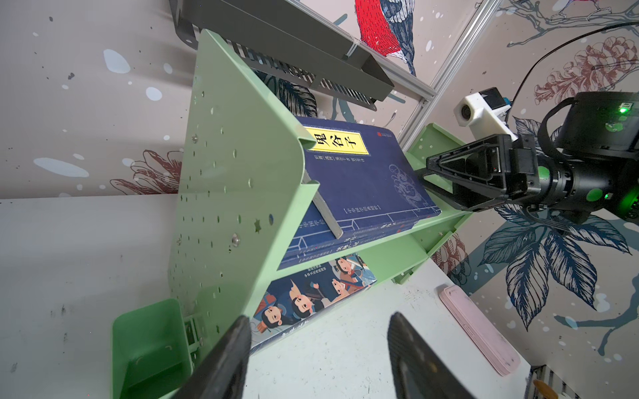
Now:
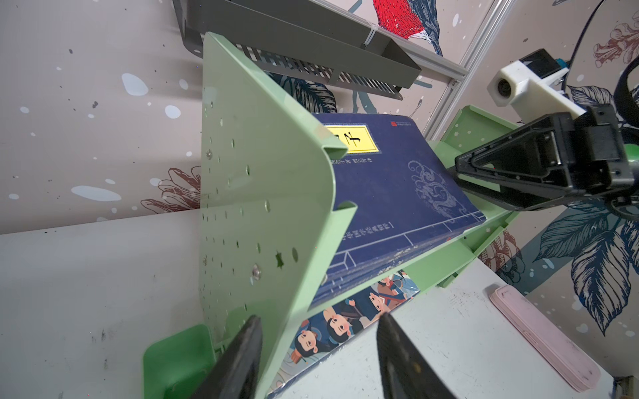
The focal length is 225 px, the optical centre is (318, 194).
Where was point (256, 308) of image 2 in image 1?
[232, 275]
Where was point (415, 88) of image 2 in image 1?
[389, 102]
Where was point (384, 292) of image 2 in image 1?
[346, 279]
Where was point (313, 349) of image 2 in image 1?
[277, 322]
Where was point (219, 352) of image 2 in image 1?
[188, 327]
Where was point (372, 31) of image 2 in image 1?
[354, 45]
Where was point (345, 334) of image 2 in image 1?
[308, 311]
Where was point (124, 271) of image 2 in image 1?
[89, 249]
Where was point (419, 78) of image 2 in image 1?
[394, 93]
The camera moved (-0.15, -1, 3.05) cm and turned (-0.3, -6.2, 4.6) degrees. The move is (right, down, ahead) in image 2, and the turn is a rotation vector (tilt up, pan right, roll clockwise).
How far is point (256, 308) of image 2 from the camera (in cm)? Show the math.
In image 1: (232, 275)
Lens distortion: small, but non-square pixels can throw off triangulation
Depth by eye ≈ 14.1 cm
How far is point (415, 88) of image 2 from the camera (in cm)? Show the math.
In image 1: (389, 102)
Lens distortion: small, but non-square pixels can throw off triangulation
Depth by eye ≈ 69.4 cm
